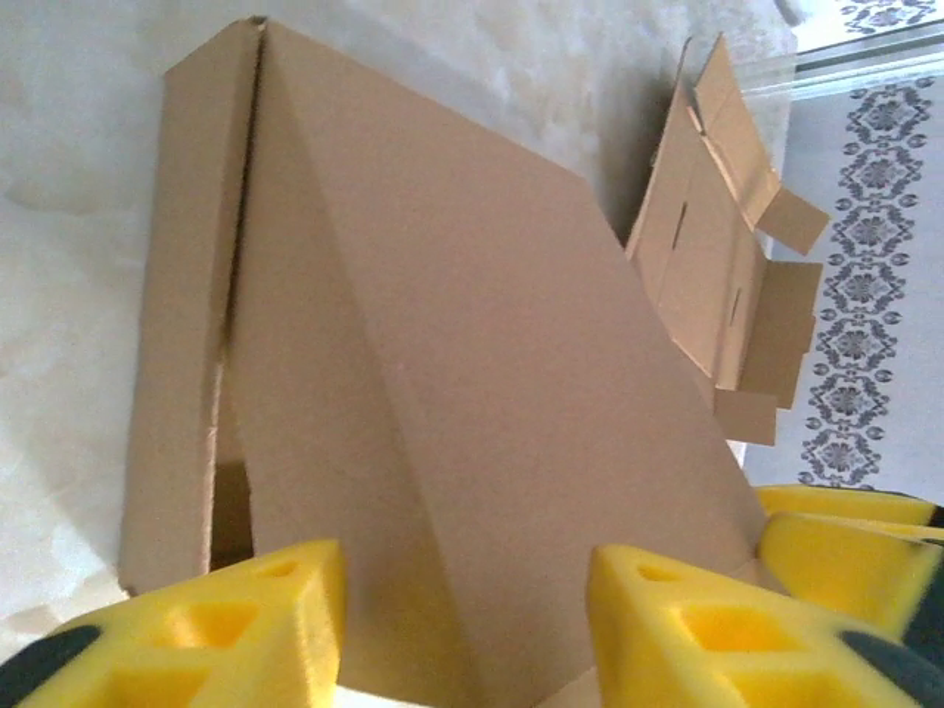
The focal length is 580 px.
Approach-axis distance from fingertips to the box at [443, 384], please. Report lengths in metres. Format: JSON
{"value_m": 0.03}

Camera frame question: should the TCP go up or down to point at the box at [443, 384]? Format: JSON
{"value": "up"}

